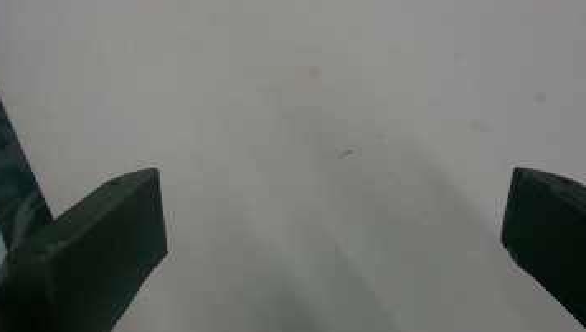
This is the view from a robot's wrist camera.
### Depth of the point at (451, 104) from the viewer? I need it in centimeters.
18.5cm, roughly.

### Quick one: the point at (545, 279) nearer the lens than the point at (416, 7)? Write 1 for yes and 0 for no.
1

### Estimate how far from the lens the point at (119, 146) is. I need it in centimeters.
Looks like 17.0cm.

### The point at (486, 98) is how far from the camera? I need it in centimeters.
Around 18.7cm.

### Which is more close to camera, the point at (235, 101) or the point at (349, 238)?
The point at (349, 238) is nearer the lens.

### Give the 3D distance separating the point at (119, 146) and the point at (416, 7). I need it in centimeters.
Around 18.6cm.

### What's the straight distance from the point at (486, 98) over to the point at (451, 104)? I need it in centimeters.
Estimated: 2.1cm.

